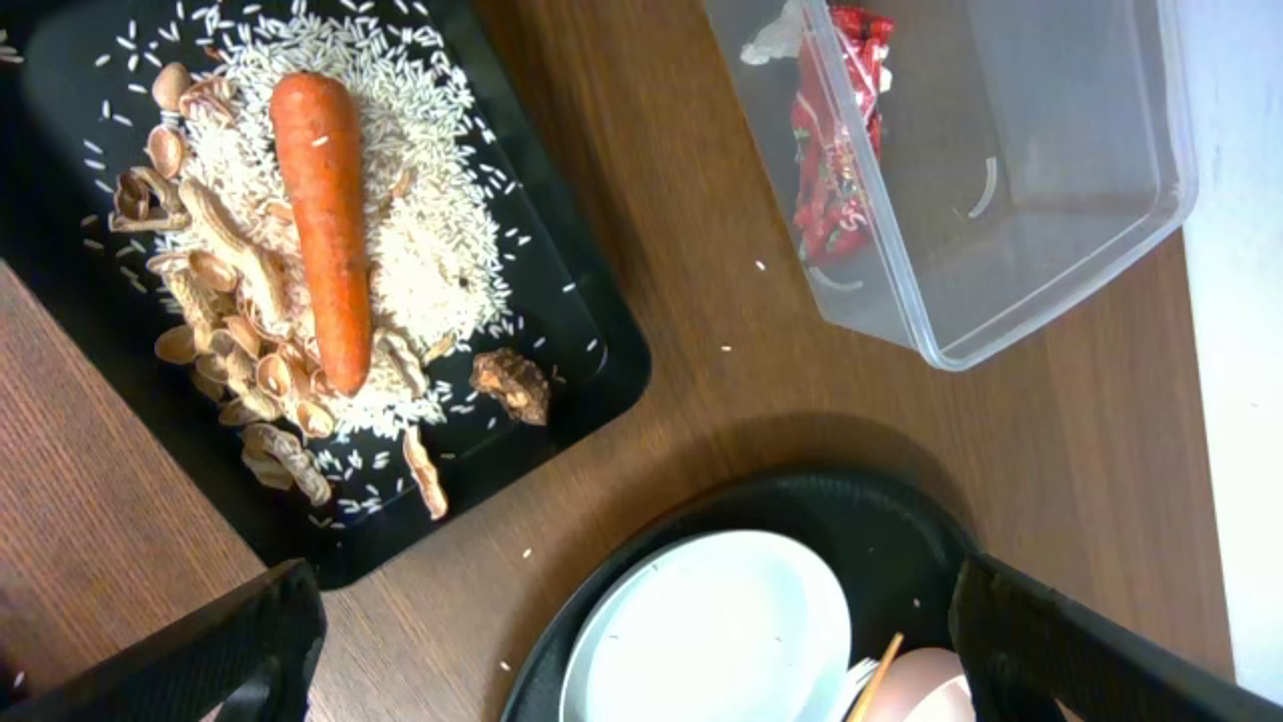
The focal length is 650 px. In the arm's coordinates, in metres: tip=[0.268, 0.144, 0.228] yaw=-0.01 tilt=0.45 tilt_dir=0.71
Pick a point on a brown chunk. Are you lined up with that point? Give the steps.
Brown chunk: pixel (510, 380)
Going straight down, the gripper lands at: (472, 355)
Gap right in the picture ≈ 0.015 m
Gap up in the picture ≈ -0.010 m
Picture right, in the arm's axes = (cos(yaw), sin(yaw)) = (cos(-0.01), sin(-0.01)) = (1.000, -0.010)
Picture up, in the arm's axes = (-sin(yaw), cos(yaw)) = (0.010, 1.000)
Move = gap right × picture right + gap up × picture up = 0.015 × (1.000, -0.010) + (-0.010) × (0.010, 1.000) = (0.015, -0.010) m
Goal = tip + move = (0.268, 0.144) + (0.015, -0.010) = (0.283, 0.134) m
Length of the move = √(0.015² + (-0.010)²) = 0.018 m
Lined up (within 0.02 m)? 0.018 < 0.02, so yes
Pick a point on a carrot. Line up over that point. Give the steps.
Carrot: pixel (313, 109)
Going straight down, the gripper lands at: (472, 355)
Gap right in the picture ≈ -0.060 m
Gap up in the picture ≈ 0.102 m
Picture right, in the arm's axes = (cos(yaw), sin(yaw)) = (cos(-0.01), sin(-0.01)) = (1.000, -0.010)
Picture up, in the arm's axes = (-sin(yaw), cos(yaw)) = (0.010, 1.000)
Move = gap right × picture right + gap up × picture up = -0.060 × (1.000, -0.010) + 0.102 × (0.010, 1.000) = (-0.059, 0.103) m
Goal = tip + move = (0.268, 0.144) + (-0.059, 0.103) = (0.209, 0.247) m
Length of the move = √((-0.059)² + 0.103²) = 0.119 m
Lined up before the move (within 0.02 m)? 0.119 ≥ 0.02, so no
